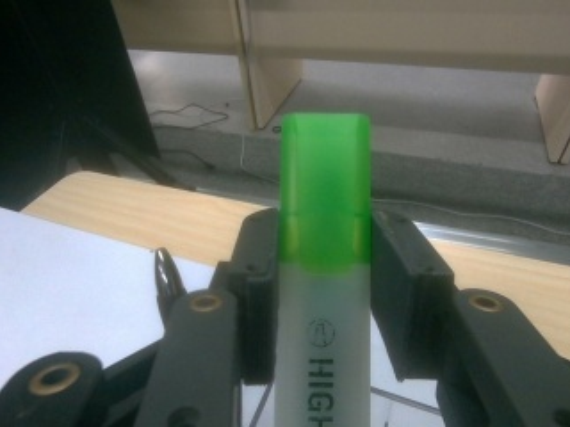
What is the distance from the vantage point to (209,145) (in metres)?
1.692

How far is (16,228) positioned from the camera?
362mm

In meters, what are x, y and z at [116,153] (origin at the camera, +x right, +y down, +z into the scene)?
(-0.601, -0.214, 1.389)

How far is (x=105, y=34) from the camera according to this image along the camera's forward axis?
1.095 meters

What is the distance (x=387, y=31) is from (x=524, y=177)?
2.351ft

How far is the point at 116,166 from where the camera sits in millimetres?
1390

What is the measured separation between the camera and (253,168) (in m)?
1.570

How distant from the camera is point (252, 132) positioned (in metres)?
1.711

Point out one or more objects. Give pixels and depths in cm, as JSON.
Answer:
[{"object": "green highlighter", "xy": [325, 205], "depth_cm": 8.2}]

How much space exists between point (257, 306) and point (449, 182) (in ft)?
4.881

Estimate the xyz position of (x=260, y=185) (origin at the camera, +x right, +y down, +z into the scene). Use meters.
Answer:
(-0.095, -0.111, 1.557)

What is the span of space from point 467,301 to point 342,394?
32 millimetres

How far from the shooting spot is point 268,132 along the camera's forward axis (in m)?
1.702

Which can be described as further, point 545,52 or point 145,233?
point 545,52

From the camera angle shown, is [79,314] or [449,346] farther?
[79,314]

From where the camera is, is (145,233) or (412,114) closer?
(145,233)

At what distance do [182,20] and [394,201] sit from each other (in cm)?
108.4

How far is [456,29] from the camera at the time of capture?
128.1cm
